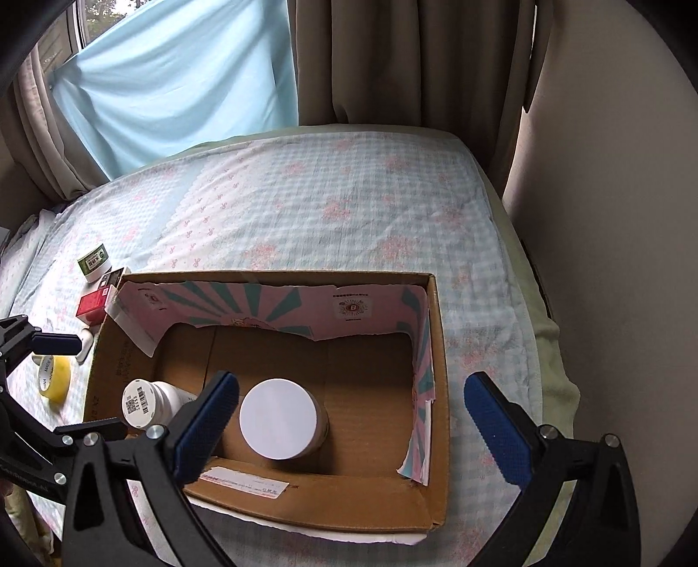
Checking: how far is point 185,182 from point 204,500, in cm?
59.5 cm
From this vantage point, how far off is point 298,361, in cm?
25.7 cm
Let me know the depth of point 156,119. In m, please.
0.640 m
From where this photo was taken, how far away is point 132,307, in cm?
22.4 cm
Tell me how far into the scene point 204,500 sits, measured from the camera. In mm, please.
114 mm
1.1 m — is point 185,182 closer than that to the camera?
yes
